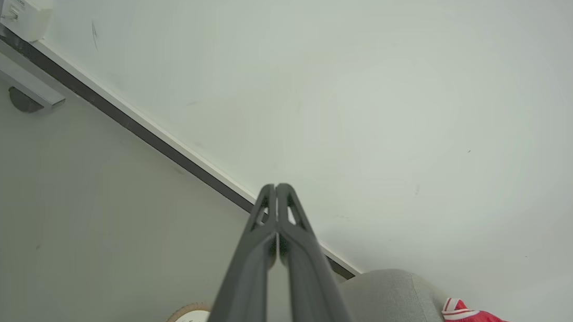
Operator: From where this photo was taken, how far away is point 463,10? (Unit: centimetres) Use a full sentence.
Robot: From the lens, point 463,10 is about 51.2 cm away.
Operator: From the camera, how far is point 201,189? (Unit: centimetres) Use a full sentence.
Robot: Point 201,189 is at a depth of 74.2 cm.
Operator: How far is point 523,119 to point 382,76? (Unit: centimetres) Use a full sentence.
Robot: Measured point to point, point 523,119 and point 382,76 are 36.7 cm apart.
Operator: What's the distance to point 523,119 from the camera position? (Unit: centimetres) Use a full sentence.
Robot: From the viewpoint of this photo, point 523,119 is 62.2 cm away.
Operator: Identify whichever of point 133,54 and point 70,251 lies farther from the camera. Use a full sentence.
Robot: Of the two, point 133,54 and point 70,251, the farther is point 133,54.
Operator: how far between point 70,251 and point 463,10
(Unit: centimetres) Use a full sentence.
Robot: Going straight from point 70,251 to point 463,10 covers 87.4 cm.
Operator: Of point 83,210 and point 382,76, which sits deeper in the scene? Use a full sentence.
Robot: Looking at point 83,210 and point 382,76, the one further back is point 382,76.
